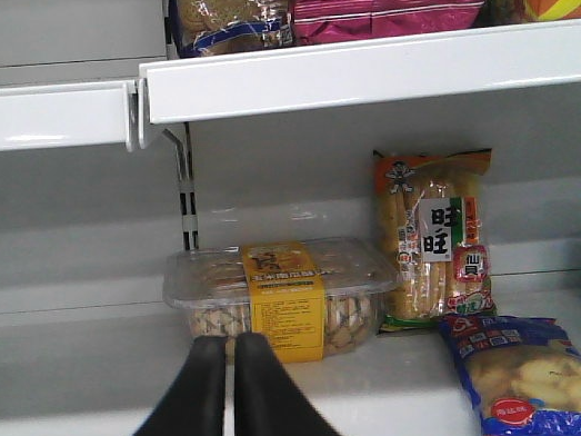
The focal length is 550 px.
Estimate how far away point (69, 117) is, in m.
0.295
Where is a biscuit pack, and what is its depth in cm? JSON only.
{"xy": [281, 301], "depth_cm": 53.8}
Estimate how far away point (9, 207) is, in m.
0.677
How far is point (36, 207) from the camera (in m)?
0.678
